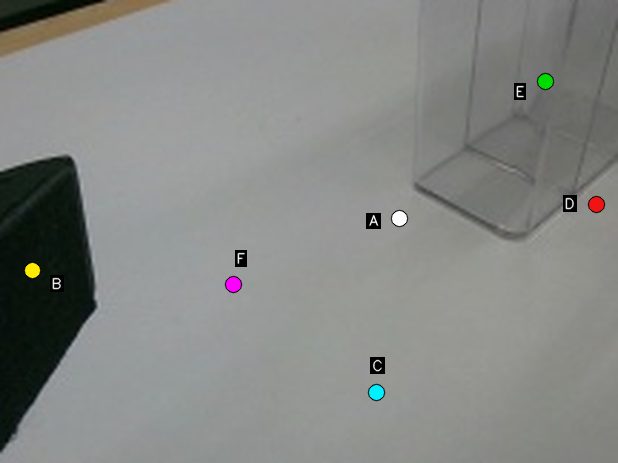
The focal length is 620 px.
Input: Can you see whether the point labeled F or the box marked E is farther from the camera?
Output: the point labeled F
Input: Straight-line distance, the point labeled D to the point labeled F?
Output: Close to 163 millimeters.
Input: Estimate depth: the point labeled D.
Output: The depth is 270 millimeters.
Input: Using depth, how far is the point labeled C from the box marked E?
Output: Around 121 millimeters.
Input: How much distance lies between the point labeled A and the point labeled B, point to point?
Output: roughly 208 millimeters
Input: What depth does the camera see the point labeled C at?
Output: Somewhere near 206 millimeters.
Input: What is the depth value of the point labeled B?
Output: 78 millimeters from the camera.
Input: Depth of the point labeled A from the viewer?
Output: About 272 millimeters.
